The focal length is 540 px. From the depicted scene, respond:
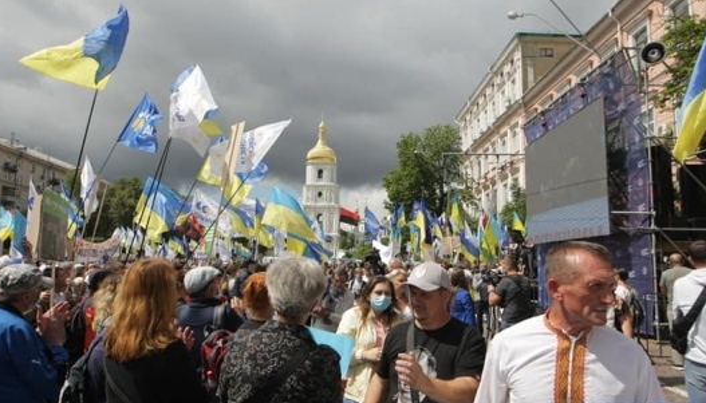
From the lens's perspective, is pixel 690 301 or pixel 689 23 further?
pixel 689 23

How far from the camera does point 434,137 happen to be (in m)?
55.5

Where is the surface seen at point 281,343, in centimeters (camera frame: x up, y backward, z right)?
(-63, -234, -31)

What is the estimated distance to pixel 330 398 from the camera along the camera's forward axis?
7.85 feet

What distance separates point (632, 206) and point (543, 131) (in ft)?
15.5

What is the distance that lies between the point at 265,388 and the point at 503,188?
48.4 metres

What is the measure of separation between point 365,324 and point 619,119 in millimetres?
9412

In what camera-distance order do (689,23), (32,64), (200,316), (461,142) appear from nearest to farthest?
(200,316) < (32,64) < (689,23) < (461,142)

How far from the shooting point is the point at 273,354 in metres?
2.30

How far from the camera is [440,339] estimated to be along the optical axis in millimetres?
2896

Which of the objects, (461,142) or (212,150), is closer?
(212,150)

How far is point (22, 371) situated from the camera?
8.85 ft

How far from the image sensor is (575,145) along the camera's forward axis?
12.4m

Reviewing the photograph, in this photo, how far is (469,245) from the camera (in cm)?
1938

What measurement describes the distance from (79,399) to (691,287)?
462 centimetres

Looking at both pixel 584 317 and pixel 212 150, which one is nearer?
pixel 584 317

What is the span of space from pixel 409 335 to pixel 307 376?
0.80 metres

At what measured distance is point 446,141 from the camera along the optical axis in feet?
182

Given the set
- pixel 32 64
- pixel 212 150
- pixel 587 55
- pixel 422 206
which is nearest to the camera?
pixel 32 64

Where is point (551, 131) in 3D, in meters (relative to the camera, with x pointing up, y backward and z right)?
(1.77, -13.95, 5.06)

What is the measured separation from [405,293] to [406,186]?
47750 millimetres

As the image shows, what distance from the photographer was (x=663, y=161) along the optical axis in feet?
35.4

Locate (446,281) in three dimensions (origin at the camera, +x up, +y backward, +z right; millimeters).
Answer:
(-457, -3053, 531)
